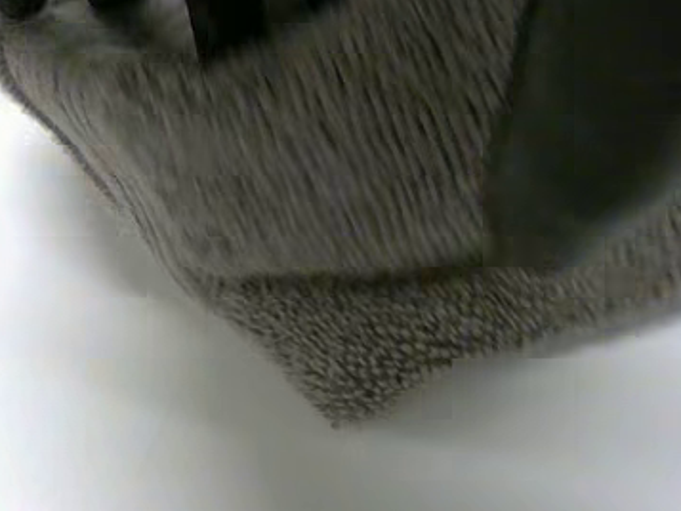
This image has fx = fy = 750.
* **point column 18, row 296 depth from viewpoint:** 10 in.
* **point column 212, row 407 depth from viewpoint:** 8 in.
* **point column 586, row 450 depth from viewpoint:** 7 in.
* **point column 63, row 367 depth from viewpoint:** 9 in.
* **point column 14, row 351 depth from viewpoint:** 9 in.
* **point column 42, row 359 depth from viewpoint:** 9 in.
